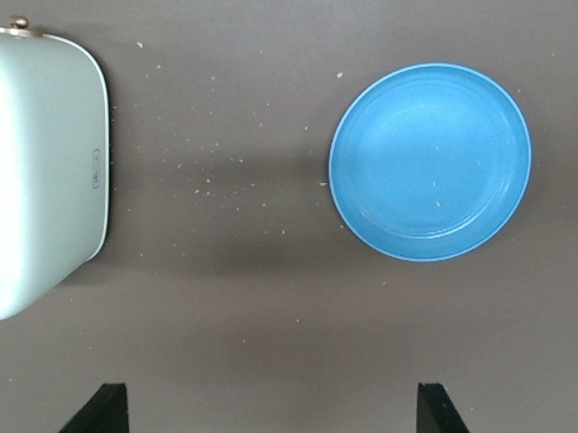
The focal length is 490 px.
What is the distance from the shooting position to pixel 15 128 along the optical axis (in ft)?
1.14

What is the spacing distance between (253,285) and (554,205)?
33.6 centimetres

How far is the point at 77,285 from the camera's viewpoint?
0.56 meters

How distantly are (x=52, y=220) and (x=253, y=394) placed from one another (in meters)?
0.32

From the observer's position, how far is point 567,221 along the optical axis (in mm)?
512

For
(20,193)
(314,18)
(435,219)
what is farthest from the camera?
(435,219)

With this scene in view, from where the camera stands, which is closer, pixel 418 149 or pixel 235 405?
pixel 418 149

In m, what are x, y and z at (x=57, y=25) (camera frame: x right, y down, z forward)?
(-0.223, -0.185, 0.475)

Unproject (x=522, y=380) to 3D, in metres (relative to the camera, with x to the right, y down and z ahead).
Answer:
(0.278, 0.195, 0.573)

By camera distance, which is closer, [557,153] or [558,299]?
[557,153]

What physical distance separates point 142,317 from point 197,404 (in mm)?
131

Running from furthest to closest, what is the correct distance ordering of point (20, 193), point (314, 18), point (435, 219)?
1. point (435, 219)
2. point (314, 18)
3. point (20, 193)

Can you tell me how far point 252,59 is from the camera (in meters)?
0.48

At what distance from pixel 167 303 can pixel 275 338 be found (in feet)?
0.42

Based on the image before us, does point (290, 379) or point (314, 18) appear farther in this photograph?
point (290, 379)

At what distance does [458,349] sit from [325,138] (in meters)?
0.29

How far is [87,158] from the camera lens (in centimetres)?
45.4

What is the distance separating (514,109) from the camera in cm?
45.9

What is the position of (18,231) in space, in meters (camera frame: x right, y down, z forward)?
(-0.201, 0.011, 0.369)

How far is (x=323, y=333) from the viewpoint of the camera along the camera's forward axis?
56.5 cm

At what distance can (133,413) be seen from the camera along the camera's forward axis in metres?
0.61

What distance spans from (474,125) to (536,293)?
208 millimetres

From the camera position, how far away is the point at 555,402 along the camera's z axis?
580mm
